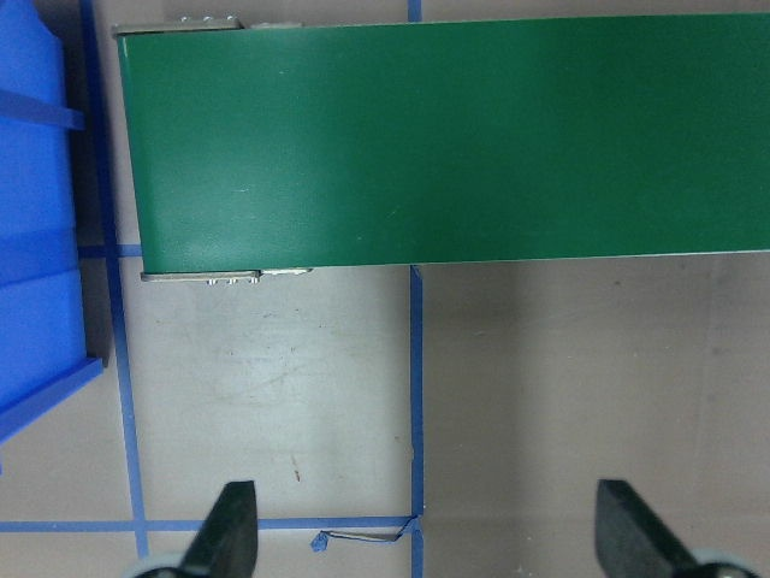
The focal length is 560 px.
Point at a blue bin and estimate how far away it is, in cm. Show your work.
Pixel: (46, 366)
Endpoints: (51, 34), (51, 407)
Span in pixels = 407 - 34 = 373 px
True span ≈ 25.8 cm
Distance from the camera = focal length × true span / span in pixels = 560 × 25.8 / 373 = 38.7 cm
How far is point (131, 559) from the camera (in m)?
0.489
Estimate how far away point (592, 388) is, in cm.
46.4
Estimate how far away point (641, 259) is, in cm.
44.4
